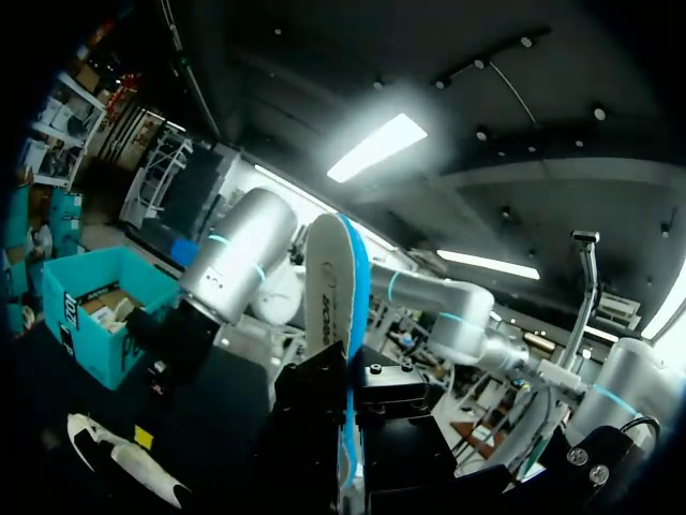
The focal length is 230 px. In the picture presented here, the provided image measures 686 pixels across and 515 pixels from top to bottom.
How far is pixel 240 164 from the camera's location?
13.790ft

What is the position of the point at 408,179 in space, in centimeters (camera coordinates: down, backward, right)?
(-122.6, -308.1, 86.7)

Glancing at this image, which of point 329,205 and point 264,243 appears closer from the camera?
point 264,243

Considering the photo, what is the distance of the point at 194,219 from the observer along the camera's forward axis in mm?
1758

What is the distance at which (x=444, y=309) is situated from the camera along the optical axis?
49.8 centimetres

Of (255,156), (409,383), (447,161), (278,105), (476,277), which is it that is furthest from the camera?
(476,277)

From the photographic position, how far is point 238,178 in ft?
13.978

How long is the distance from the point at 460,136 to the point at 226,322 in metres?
2.526

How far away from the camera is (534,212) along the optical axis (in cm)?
209.0

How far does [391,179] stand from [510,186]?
1808mm

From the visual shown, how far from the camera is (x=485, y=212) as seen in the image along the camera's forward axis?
8.978 ft

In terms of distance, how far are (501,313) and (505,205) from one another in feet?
10.540

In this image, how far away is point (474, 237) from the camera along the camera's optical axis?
3.434 metres

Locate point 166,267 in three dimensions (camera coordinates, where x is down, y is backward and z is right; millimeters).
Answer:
(26, -1109, -1177)

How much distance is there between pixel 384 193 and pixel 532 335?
4.543 meters

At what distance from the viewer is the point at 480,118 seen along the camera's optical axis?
1535 mm

